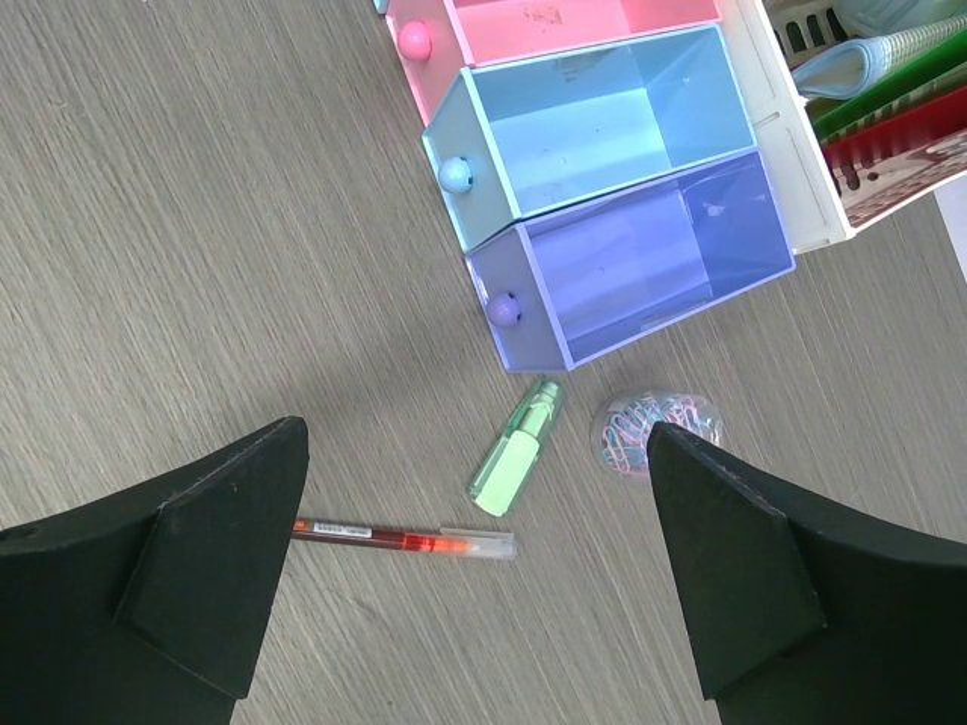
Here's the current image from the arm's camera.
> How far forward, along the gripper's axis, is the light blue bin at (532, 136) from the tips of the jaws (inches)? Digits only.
10.1
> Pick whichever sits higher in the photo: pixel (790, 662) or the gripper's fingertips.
the gripper's fingertips
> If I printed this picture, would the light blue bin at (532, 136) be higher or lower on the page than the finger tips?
higher
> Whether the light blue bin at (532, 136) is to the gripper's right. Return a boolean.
true
